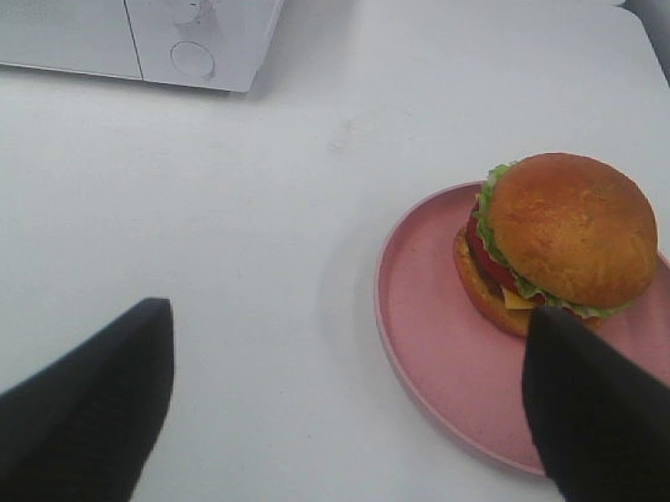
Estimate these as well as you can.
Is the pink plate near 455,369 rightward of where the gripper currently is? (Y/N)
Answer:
Y
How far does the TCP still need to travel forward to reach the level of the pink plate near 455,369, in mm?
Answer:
202
